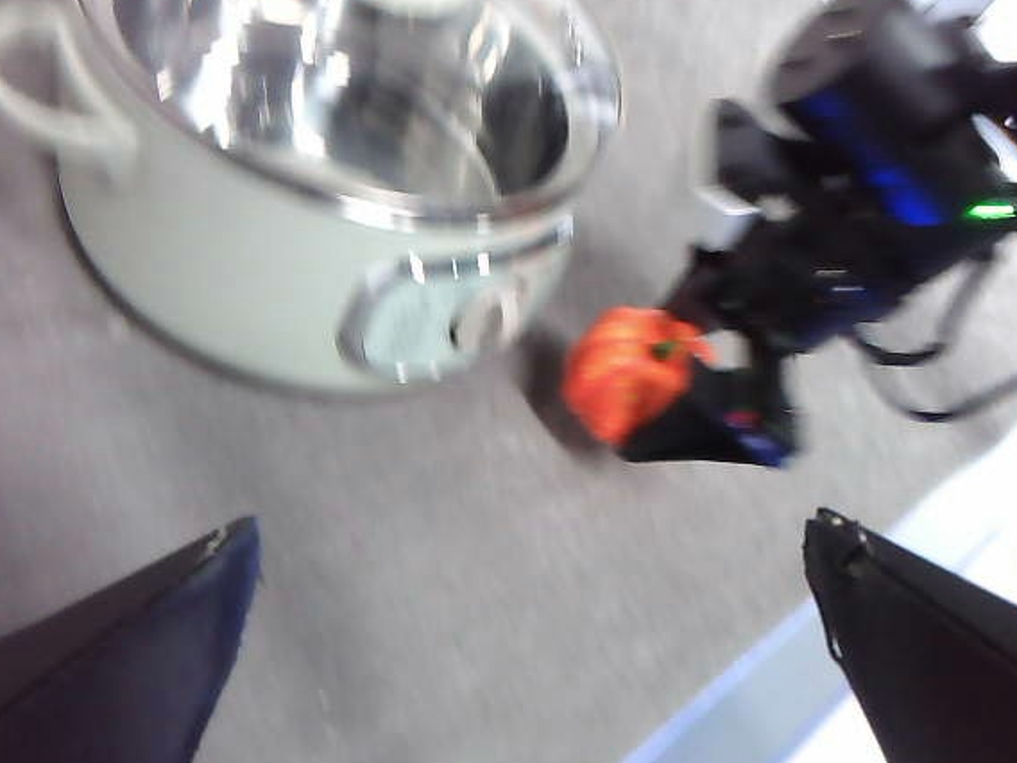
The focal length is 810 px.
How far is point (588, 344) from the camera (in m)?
0.414
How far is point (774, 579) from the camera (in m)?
0.457
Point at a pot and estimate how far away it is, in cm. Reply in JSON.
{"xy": [326, 149], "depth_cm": 48.8}
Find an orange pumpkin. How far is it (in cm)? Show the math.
Pixel: (627, 369)
Opposite edges: (580, 416), (678, 319)
Span in pixels = sqrt((678 - 580)^2 + (416 - 319)^2) = 138 px
Physical span: about 7.0 cm
Distance = focal length * physical span / span in pixels = 810 * 7.0 / 138 = 41.1 cm
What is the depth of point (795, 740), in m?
0.408
